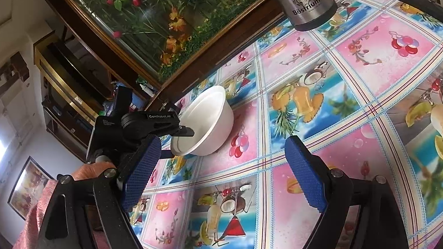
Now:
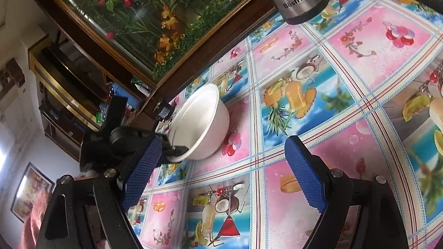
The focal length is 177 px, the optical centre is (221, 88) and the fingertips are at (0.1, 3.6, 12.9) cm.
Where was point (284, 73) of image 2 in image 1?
[292, 79]
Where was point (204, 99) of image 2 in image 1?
[210, 100]
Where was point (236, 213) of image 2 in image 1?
[242, 214]
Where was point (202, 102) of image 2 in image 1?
[208, 103]
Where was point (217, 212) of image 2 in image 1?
[223, 212]
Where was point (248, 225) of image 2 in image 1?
[254, 225]
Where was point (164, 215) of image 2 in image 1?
[167, 215]
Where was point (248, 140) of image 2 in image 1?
[256, 143]
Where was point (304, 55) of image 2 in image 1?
[312, 61]
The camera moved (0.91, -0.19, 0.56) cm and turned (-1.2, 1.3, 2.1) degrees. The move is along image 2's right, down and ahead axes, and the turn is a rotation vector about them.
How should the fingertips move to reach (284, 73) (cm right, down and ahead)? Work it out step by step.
Match in image 1: (292, 79)
Lens distortion: small
With the camera's turn undone = (292, 79) rotated by (1.2, -1.3, -2.1) degrees = (287, 73)
Parallax in x = 287 - 284 = 3 px, too small to triangulate
Depth ≈ 27.8 cm
Right of the camera ≈ 10.3 cm
Down from the camera ≈ -2.4 cm
Offset = (right, down, depth) - fingertips = (10.3, -2.4, 27.8) - (0.1, 3.6, 12.9) = (10.2, -6.0, 14.9) cm
If I closed now, would that point be between the fingertips? no
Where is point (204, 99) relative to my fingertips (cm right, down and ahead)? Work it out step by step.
Match in image 1: (210, 100)
Lens distortion: small
With the camera's turn undone = (210, 100) rotated by (1.2, -1.3, -2.1) degrees = (206, 97)
Parallax in x = 206 - 204 = 2 px, too small to triangulate
Depth ≈ 33.9 cm
Right of the camera = (x - centre x) · depth / focal length = (204 - 221) · 33.9 / 177 = -3.3 cm
Down from the camera = (y - centre y) · depth / focal length = (99 - 88) · 33.9 / 177 = 2.1 cm
Offset = (right, down, depth) - fingertips = (-3.3, 2.1, 33.9) - (0.1, 3.6, 12.9) = (-3.4, -1.5, 21.0) cm
If I closed now, would that point be between the fingertips? no
